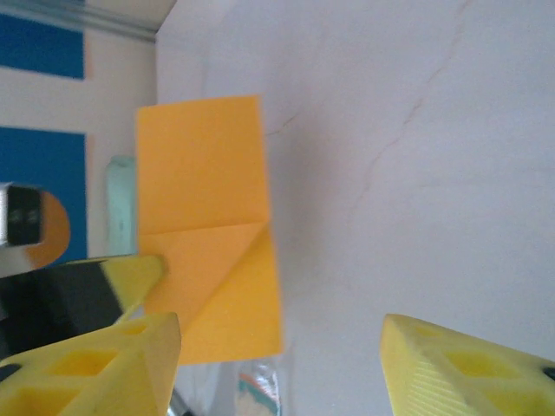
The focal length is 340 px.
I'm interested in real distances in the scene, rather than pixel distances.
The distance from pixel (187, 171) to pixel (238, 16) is ten inches.
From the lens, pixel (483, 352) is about three inches away.
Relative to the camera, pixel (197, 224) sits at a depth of ten inches.
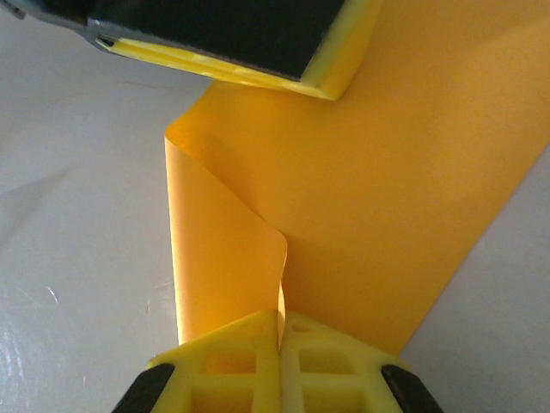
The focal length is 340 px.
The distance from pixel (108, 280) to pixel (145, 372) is three inches.
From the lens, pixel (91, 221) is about five inches away.
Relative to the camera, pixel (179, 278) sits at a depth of four inches.
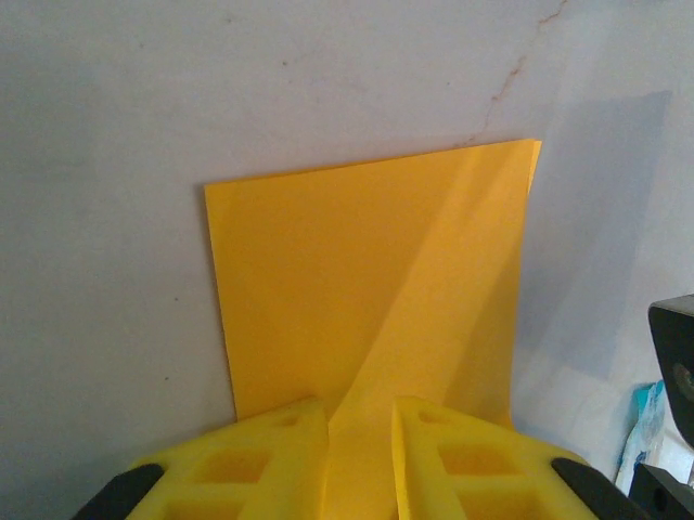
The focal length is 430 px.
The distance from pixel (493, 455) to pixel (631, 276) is seven inches.
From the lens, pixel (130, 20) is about two inches away.
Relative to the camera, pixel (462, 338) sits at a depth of five inches.
